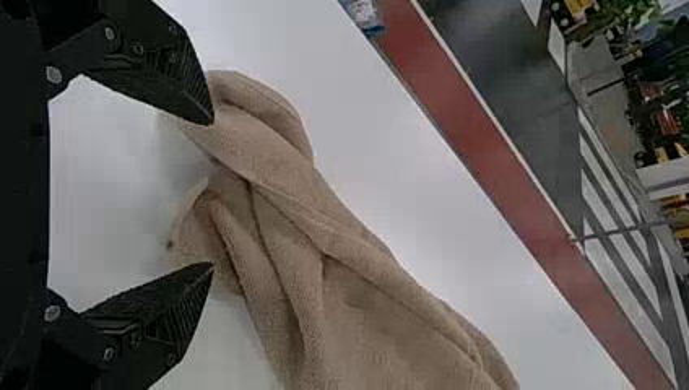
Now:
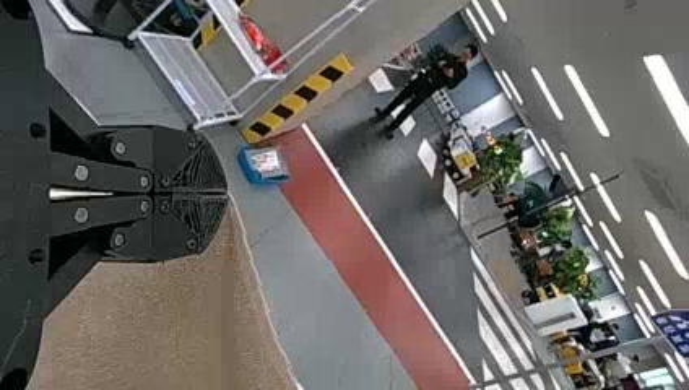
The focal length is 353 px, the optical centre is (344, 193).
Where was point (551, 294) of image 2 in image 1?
[674, 155]
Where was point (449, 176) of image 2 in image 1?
[556, 24]
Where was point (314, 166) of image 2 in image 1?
[407, 16]
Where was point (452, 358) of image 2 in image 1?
[552, 213]
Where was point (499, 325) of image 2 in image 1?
[605, 189]
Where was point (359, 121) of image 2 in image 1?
out of view
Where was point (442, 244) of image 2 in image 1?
[546, 103]
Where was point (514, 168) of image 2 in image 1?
[649, 2]
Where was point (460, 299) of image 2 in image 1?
[563, 158]
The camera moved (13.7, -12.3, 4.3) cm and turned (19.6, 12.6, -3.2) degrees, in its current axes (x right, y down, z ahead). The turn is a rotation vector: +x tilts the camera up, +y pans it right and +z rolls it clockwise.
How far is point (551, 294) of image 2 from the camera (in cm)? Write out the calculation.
Match in image 1: (674, 155)
Lens distortion: small
Without the rotation = (674, 155) rotated by (-19.6, -12.6, 3.2) degrees = (556, 289)
Shift in x = 556 - 551 = 5 px, too small to triangulate
Depth by eye: about 730.4 cm
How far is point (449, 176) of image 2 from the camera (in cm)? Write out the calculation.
Match in image 1: (556, 24)
Lens distortion: small
Without the rotation = (556, 24) rotated by (-19.6, -12.6, 3.2) degrees = (453, 173)
Shift in x = 453 - 449 = 4 px, too small to triangulate
Depth by eye: about 817.3 cm
